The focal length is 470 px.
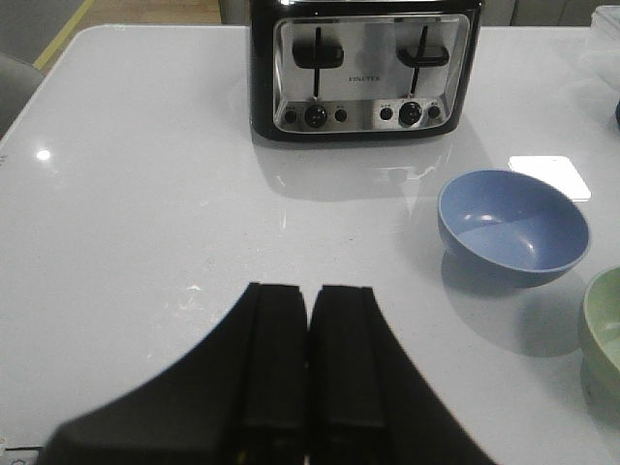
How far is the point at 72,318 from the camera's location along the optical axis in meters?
0.419

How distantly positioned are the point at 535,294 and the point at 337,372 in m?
0.422

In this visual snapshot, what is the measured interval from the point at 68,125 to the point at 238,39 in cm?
32.7

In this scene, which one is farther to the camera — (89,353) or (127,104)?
(127,104)

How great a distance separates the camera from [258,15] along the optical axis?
1.629 feet

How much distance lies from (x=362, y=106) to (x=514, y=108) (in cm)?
25.3

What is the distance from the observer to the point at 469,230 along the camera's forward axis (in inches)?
19.69

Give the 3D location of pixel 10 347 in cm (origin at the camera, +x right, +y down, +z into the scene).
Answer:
(-25.0, 11.3, 39.8)

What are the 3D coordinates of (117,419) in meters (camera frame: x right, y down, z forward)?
(-0.026, 0.028, 0.063)

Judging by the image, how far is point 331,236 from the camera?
0.494 m

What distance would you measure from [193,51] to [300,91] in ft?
1.038

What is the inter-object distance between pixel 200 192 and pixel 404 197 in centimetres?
23.2

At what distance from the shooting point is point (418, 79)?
55.3cm

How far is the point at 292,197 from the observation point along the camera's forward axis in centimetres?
53.6

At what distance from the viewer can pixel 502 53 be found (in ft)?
2.615

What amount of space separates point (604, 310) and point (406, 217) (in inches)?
7.80

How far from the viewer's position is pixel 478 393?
0.377 metres

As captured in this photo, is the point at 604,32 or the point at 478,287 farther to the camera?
the point at 604,32

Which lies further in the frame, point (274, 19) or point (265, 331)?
point (274, 19)

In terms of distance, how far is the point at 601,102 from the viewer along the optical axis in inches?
27.35

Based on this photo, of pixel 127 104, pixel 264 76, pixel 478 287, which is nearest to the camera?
pixel 478 287

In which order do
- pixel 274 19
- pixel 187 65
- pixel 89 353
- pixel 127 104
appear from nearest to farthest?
pixel 89 353 < pixel 274 19 < pixel 127 104 < pixel 187 65

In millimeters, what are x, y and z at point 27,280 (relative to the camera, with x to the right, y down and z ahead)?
(-264, 65, 447)
